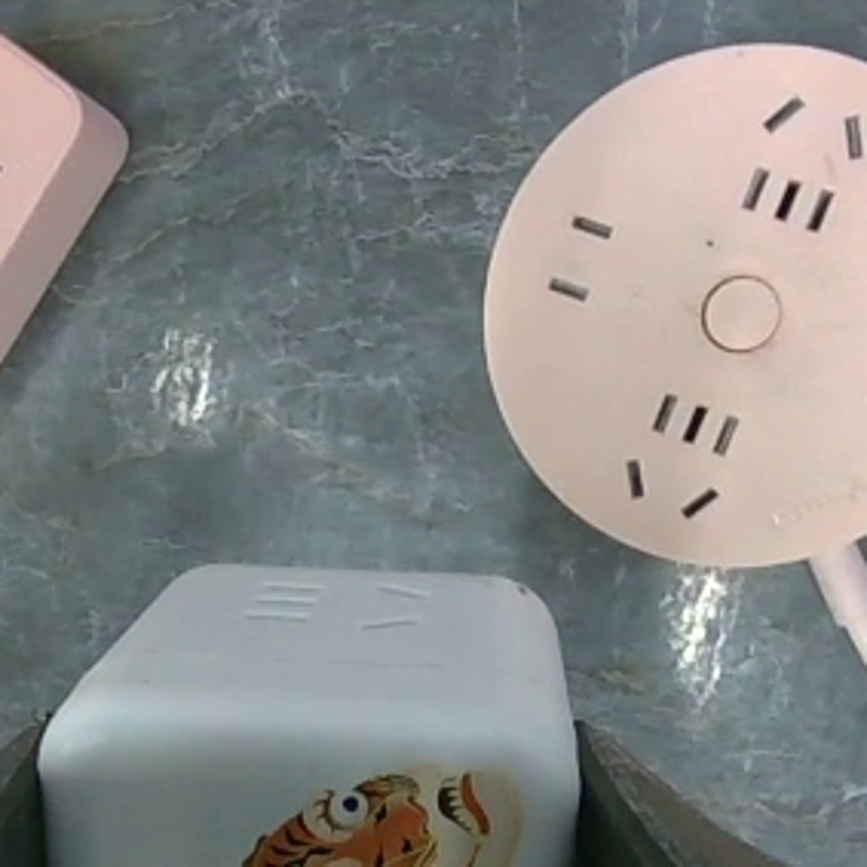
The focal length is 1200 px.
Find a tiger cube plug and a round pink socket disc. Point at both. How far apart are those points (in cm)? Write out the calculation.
Tiger cube plug: pixel (310, 782), depth ≈ 12.1 cm
Round pink socket disc: pixel (752, 307), depth ≈ 23.1 cm
Difference across the image ≈ 11.1 cm
Depth difference = 23.1 - 12.1 = 11.0 cm
Distance = √(difference across the image² + depth difference²) = √(11.1² + 11.0²) = 15.6 cm
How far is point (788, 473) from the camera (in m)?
0.23
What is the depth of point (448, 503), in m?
0.28
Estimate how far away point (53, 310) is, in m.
0.29
